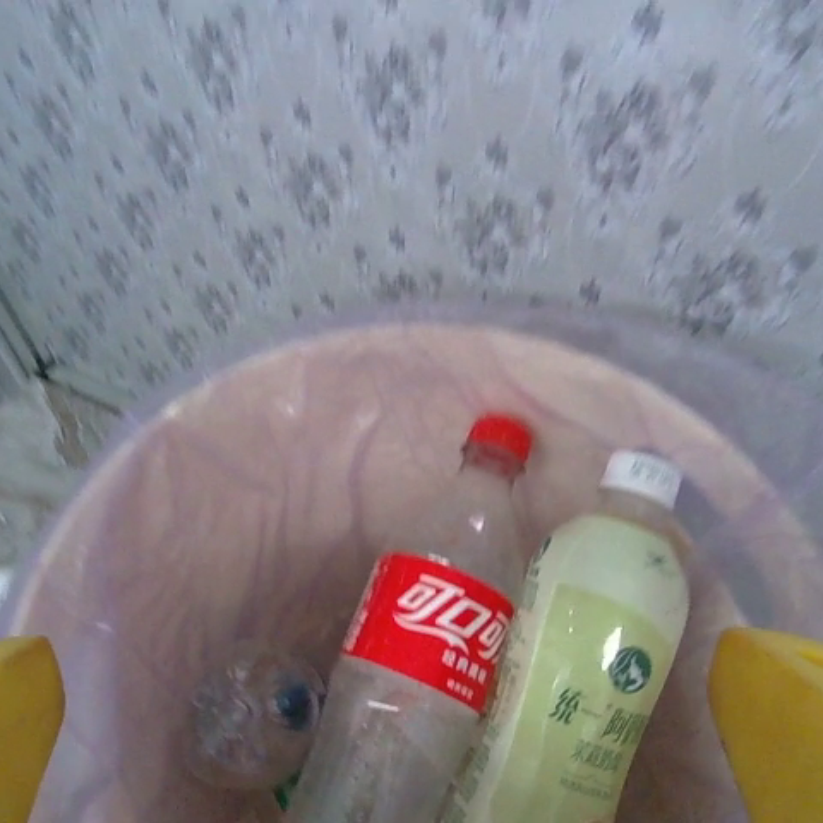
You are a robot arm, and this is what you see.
Q1. In image pixels, stepping by dx = x of the red-labelled cola bottle located at column 420, row 688 minus x of the white cap located at column 583, row 671 moves you which way, right or left?
A1. left

Q2. After a horizontal flip of the image, would the white cap located at column 583, row 671 sit on the right side of the red-labelled cola bottle located at column 420, row 688?
A2. no

